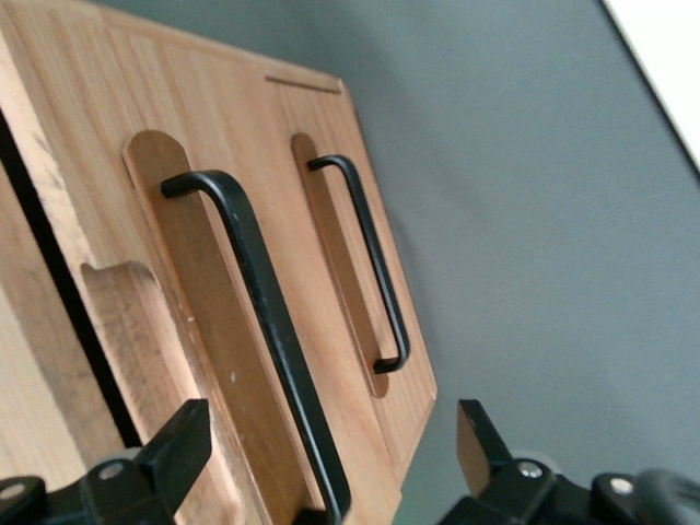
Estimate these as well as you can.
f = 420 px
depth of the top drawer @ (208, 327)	16.6 centimetres
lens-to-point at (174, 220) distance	16.3 centimetres
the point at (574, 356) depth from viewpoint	39.1 centimetres
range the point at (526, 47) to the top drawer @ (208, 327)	33.0 centimetres
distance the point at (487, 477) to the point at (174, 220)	13.8 centimetres
